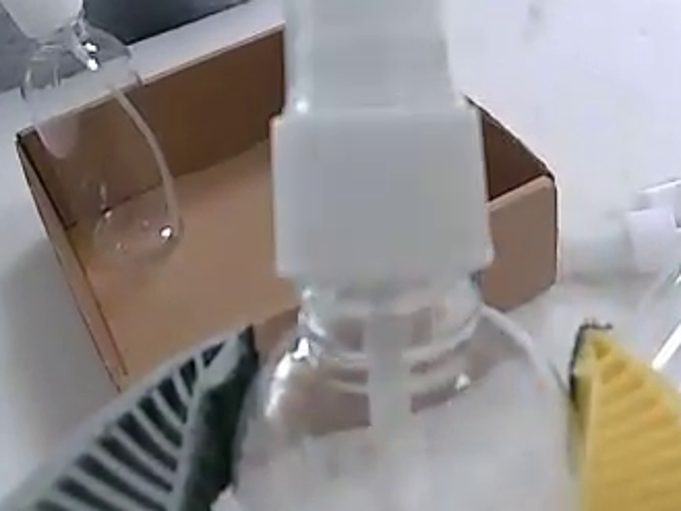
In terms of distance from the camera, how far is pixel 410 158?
0.310 feet

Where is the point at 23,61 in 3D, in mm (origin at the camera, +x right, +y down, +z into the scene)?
(-166, -102, 487)

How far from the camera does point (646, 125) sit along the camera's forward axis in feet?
1.26

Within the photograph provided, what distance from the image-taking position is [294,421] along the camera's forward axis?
11.0cm

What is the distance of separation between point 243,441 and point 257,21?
41.6 cm

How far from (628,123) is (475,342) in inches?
11.95

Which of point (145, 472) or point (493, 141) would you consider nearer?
point (145, 472)

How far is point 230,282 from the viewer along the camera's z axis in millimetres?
364

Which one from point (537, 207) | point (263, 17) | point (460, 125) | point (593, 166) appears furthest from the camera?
point (263, 17)

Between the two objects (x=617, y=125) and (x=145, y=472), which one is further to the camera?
(x=617, y=125)

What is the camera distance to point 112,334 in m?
0.35

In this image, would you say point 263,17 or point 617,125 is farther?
point 263,17

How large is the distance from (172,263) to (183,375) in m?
0.27

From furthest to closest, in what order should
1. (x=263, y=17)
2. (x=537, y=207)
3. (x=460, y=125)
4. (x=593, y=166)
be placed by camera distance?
(x=263, y=17)
(x=593, y=166)
(x=537, y=207)
(x=460, y=125)

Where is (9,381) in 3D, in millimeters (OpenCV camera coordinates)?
(-122, 46, 352)

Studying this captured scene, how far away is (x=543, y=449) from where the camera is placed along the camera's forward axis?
10.8 cm

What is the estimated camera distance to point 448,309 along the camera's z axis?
0.342 ft

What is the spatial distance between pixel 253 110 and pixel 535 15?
5.95 inches

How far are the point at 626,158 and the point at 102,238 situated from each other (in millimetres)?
216

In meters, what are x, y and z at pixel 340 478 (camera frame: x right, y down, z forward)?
(0.000, 0.025, 0.109)

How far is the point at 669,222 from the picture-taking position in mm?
342

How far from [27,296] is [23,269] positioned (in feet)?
0.06

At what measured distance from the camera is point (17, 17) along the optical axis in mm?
300
